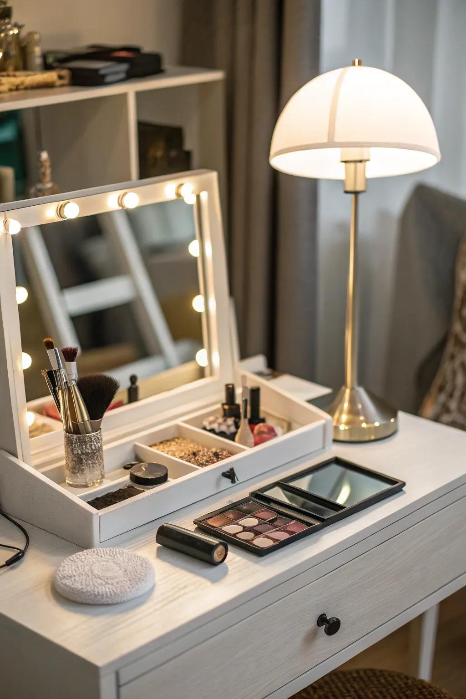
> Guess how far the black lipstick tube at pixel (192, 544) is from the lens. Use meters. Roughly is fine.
1.30 meters
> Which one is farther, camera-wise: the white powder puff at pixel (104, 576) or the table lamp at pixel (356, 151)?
the table lamp
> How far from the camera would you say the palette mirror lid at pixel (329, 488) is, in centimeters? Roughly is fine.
145 centimeters
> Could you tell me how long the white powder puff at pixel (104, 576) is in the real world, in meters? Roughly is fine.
0.10 meters
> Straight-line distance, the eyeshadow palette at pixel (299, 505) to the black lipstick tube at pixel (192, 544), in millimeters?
164 millimeters
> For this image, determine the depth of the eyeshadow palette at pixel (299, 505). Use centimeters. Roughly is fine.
141 centimeters
